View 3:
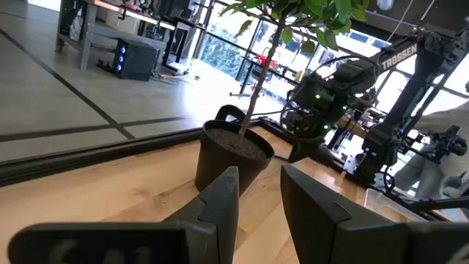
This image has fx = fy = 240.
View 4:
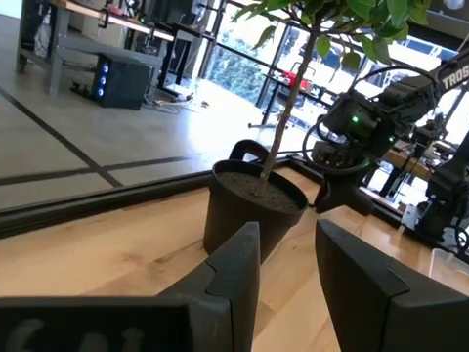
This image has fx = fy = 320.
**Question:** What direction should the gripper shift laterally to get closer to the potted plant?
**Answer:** right

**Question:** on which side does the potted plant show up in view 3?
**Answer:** right

